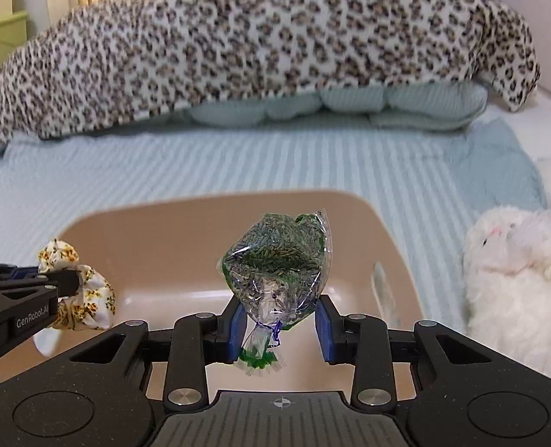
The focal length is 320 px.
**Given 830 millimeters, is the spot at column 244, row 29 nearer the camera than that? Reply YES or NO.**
YES.

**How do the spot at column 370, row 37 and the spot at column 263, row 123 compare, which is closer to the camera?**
The spot at column 370, row 37.

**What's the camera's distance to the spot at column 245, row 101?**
646 millimeters.

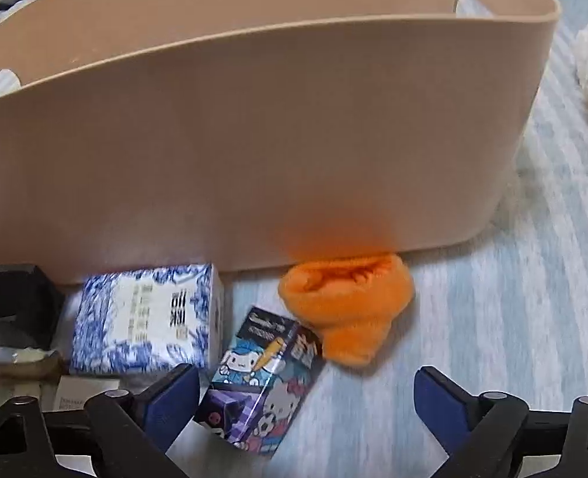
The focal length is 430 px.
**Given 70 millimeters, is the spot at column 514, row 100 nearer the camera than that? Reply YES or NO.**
NO.

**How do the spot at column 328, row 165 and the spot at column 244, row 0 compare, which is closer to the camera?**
The spot at column 328, row 165.

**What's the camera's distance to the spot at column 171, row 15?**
283 millimeters.

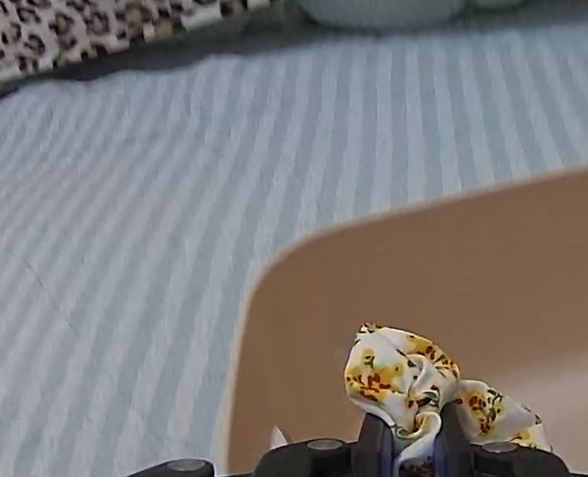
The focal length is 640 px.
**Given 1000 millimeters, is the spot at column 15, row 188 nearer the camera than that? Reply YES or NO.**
YES.

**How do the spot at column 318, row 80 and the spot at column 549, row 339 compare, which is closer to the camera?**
The spot at column 549, row 339.

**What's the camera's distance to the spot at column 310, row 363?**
256 millimeters.

